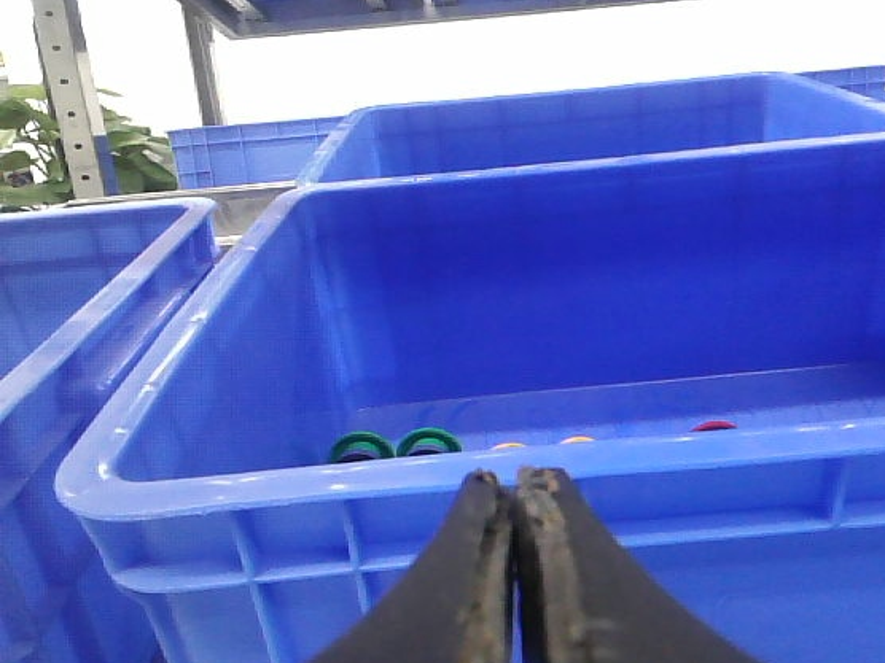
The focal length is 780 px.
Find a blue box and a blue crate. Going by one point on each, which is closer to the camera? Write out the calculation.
Blue box: at (471, 134), depth ≈ 79.3 cm
Blue crate: at (69, 323), depth ≈ 31.8 cm
Comparison: 31.8 < 79.3
Closer to the camera: blue crate
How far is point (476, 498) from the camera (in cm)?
10.8
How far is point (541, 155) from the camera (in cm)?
80.4
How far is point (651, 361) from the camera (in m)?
0.54
